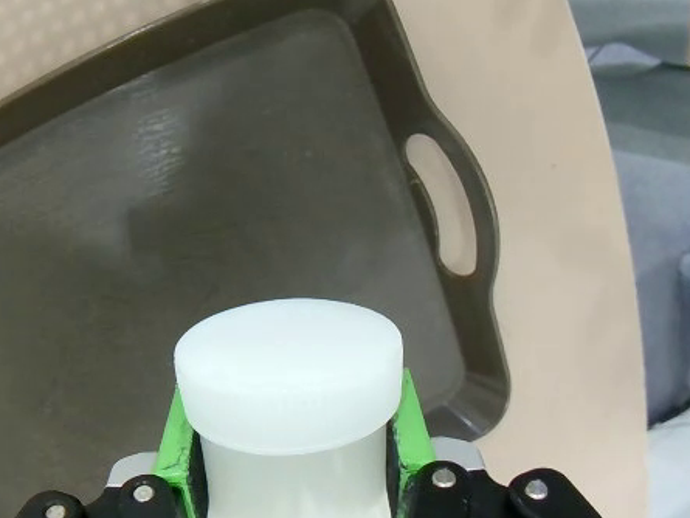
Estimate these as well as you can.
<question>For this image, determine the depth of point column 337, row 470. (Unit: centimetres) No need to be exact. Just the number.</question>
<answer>11</answer>
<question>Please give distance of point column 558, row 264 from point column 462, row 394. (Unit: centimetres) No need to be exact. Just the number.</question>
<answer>10</answer>
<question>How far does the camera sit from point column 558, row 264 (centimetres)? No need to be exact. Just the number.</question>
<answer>35</answer>
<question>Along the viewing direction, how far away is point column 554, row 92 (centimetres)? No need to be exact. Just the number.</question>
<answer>32</answer>
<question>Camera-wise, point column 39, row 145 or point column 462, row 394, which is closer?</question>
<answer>point column 39, row 145</answer>
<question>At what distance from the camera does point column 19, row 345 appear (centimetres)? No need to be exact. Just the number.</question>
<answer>28</answer>
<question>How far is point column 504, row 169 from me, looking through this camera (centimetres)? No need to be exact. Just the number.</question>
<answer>32</answer>
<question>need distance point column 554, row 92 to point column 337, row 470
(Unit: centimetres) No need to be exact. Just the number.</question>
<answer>28</answer>
